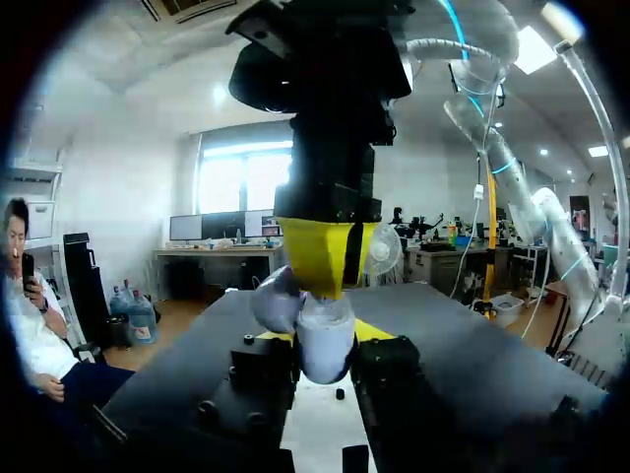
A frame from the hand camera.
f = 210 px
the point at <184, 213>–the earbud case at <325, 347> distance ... 130.8 inches.
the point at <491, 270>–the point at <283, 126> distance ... 117.5 inches.
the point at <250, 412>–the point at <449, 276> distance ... 67.1 inches.
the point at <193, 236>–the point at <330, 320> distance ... 112.0 inches.
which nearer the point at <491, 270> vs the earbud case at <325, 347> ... The earbud case at <325, 347>.
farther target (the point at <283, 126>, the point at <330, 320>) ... The point at <283, 126>.
